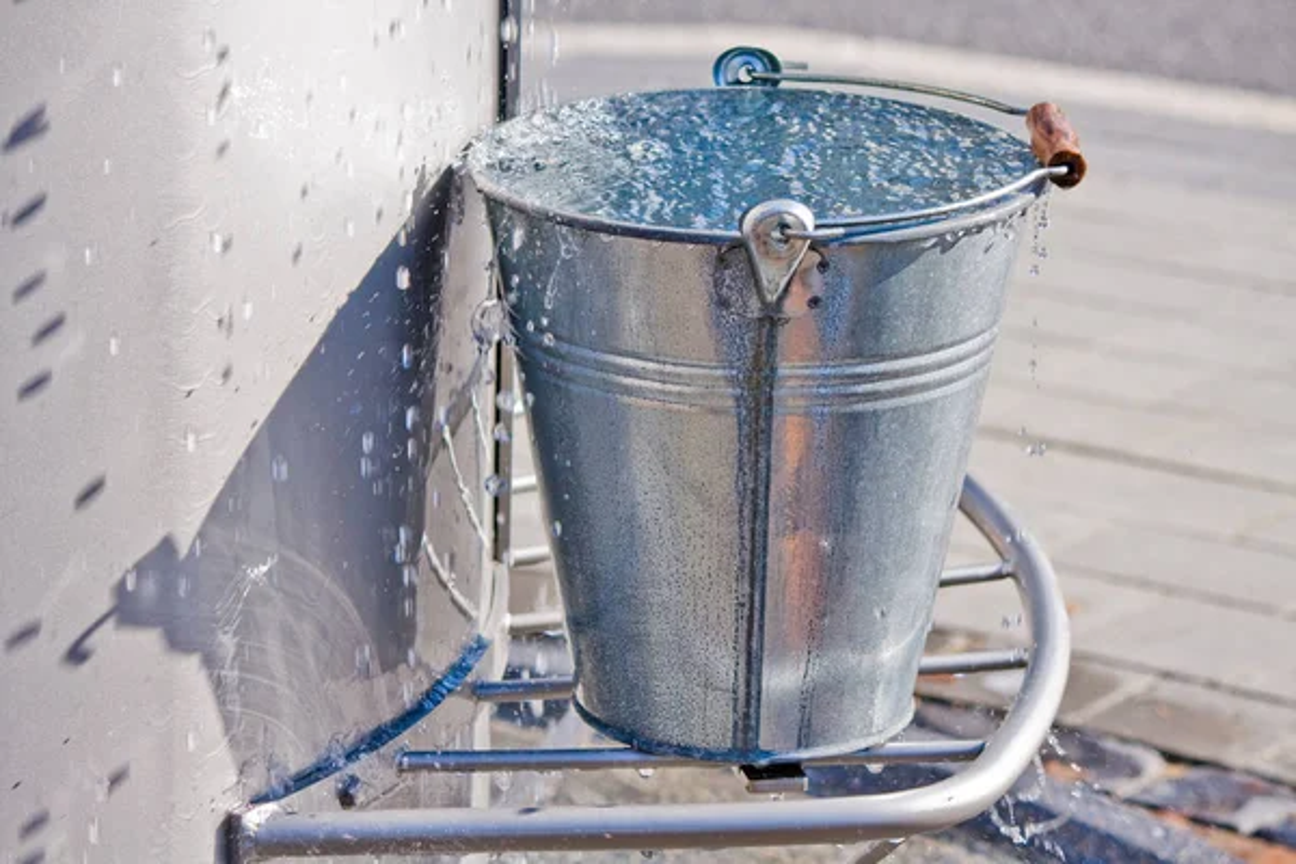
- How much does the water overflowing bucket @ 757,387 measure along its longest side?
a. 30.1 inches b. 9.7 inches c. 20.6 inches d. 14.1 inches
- d. 14.1 inches
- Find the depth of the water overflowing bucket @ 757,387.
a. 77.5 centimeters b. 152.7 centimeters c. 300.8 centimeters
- b. 152.7 centimeters
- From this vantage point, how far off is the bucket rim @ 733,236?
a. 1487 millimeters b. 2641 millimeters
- a. 1487 millimeters
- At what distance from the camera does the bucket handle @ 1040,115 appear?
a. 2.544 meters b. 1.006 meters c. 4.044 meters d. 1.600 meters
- d. 1.600 meters
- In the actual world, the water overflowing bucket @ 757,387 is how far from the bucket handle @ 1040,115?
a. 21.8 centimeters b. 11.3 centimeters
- a. 21.8 centimeters
